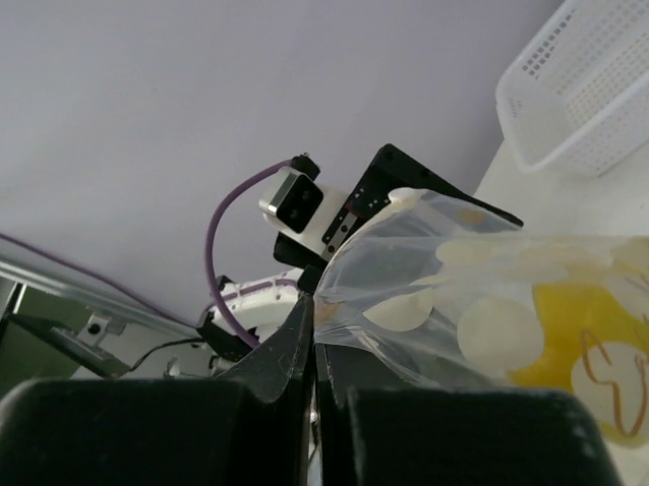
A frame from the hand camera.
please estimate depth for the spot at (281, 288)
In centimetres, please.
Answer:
50.4 centimetres.
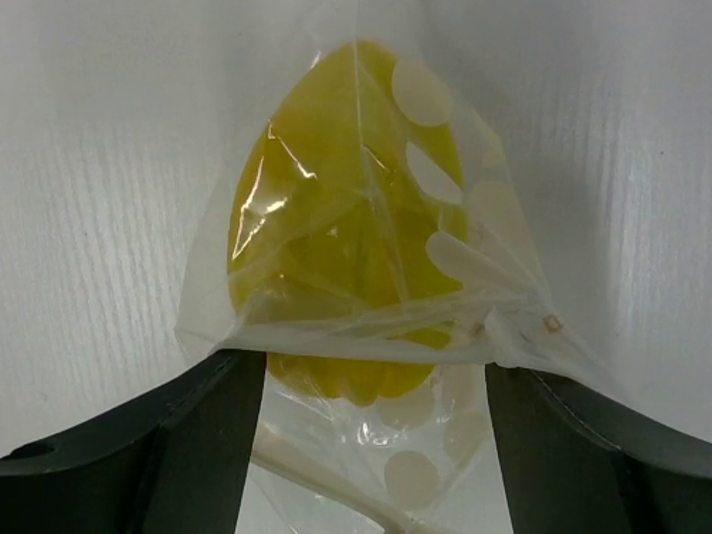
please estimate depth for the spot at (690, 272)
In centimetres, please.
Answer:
17.6 centimetres.
